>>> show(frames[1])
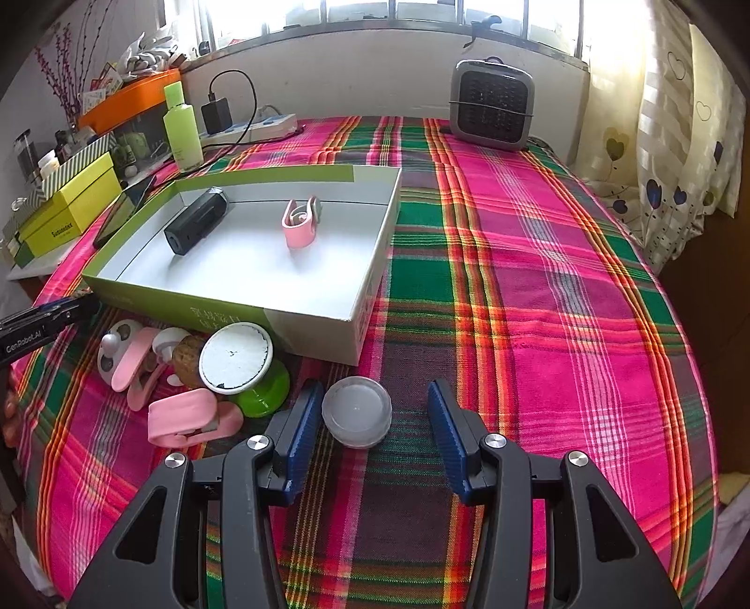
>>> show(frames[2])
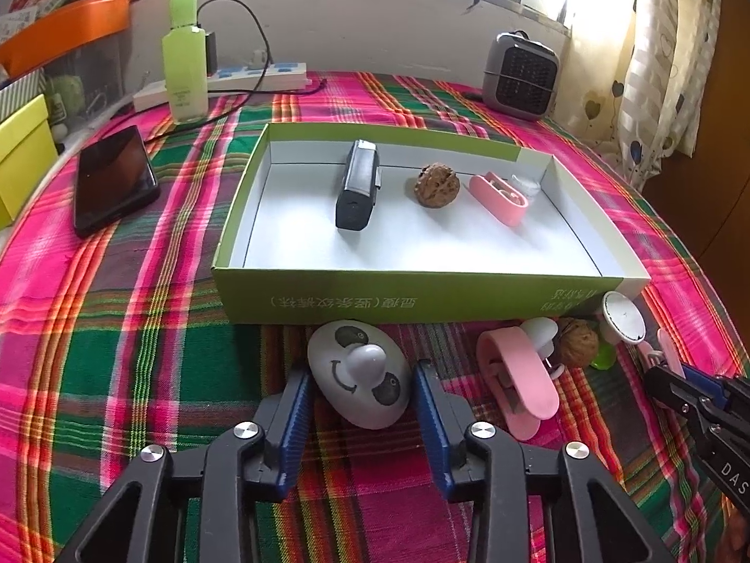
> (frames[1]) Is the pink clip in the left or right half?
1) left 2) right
1
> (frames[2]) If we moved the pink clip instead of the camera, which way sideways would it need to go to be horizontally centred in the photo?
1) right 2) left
2
